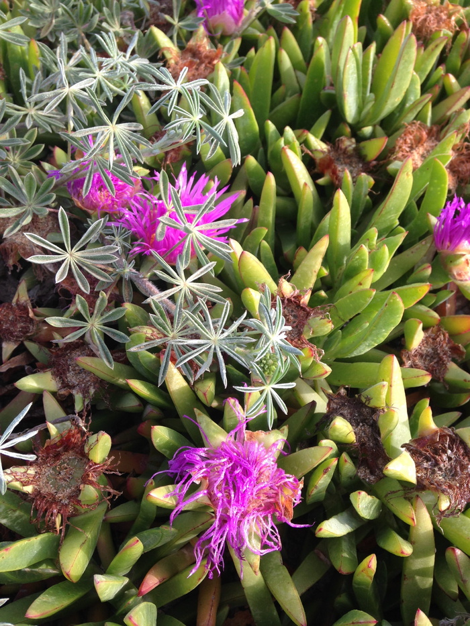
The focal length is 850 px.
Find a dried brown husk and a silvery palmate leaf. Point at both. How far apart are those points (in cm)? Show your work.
Dried brown husk: pixel (361, 433), depth ~ 35.8 cm
Silvery palmate leaf: pixel (75, 253), depth ~ 34.2 cm
Gap across the image ~ 14.0 cm
Depth gap = 35.8 - 34.2 = 1.6 cm
Total distance = sqrt(gap across the image**2 + depth gap**2) = sqrt(14.0**2 + 1.6**2) = 14.1 cm
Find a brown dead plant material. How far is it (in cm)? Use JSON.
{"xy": [62, 478], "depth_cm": 34.1}
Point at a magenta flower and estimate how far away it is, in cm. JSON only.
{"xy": [237, 492], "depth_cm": 32.9}
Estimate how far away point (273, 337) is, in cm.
33.0
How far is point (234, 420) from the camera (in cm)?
34.2
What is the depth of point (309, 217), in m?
0.399
